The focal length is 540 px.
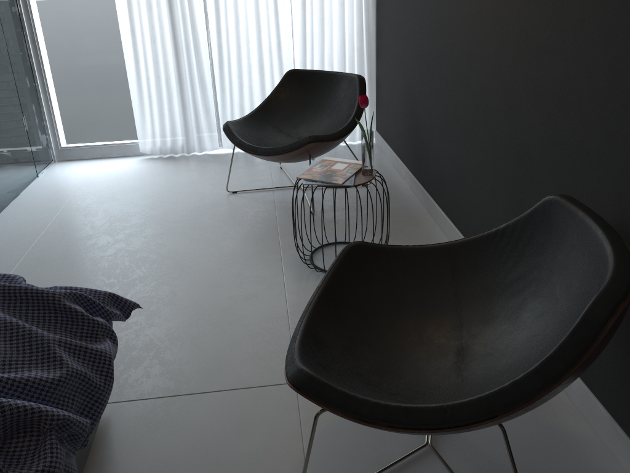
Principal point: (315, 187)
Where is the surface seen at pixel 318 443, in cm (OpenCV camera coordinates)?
(1, 75, 159)

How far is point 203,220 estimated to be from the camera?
3.08m

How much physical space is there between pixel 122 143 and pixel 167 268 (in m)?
1.96

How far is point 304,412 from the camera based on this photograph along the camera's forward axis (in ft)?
5.61

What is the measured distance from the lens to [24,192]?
360 cm

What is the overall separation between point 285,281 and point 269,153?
33.8 inches

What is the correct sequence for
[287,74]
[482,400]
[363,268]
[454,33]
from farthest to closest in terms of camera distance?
[287,74], [454,33], [363,268], [482,400]

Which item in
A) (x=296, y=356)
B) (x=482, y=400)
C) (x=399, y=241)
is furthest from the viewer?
(x=399, y=241)

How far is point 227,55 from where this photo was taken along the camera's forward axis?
4.00 m

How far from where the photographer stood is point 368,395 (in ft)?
4.17

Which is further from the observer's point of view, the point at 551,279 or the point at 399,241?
the point at 399,241

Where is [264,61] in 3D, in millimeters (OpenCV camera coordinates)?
(-374, -944, 4055)

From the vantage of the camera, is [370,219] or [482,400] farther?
[370,219]

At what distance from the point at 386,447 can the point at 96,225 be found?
2.15m

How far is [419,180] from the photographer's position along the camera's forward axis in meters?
3.23

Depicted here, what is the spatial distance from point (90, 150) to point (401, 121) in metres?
2.40

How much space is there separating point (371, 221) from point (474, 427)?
1955 mm

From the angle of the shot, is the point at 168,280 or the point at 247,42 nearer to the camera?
the point at 168,280

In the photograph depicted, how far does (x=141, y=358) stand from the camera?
198 cm

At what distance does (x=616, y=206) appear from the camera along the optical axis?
143cm

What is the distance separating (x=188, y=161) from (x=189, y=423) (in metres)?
2.63

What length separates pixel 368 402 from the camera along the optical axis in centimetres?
114

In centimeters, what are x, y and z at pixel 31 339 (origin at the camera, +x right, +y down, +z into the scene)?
(-61, 33, 117)
